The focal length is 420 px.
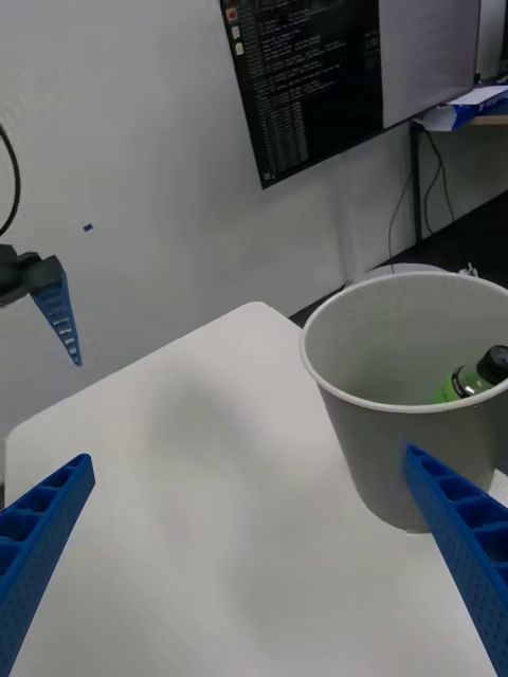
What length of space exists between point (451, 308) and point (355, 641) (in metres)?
0.35

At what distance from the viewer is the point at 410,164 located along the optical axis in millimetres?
2095

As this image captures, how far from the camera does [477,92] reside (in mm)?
1750

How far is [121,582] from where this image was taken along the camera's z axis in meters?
0.51

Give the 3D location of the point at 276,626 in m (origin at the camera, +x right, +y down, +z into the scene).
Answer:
(0.028, 0.295, 0.425)

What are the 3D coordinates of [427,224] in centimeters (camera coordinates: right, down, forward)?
(101.2, -67.0, 236.3)

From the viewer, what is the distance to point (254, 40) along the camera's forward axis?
1209 mm

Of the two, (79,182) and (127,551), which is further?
(79,182)

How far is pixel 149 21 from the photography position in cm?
130.7

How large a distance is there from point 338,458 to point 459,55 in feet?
5.91

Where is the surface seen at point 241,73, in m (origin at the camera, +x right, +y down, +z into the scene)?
(-0.024, -0.807, 1.237)

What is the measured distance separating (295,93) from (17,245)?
1.05m

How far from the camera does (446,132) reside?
209.5 cm

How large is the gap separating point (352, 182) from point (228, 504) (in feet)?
5.85

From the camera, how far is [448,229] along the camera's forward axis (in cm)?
248.5

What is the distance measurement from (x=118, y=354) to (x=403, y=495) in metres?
1.50

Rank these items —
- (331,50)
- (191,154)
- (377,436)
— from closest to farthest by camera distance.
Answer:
(377,436), (331,50), (191,154)

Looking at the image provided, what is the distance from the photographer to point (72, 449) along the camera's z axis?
2.382 ft

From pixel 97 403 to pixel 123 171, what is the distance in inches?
38.17

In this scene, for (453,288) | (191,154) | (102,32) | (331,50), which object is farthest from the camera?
(191,154)

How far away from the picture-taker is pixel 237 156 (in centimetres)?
163.7

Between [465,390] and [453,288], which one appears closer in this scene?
[465,390]

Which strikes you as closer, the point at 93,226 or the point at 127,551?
the point at 127,551
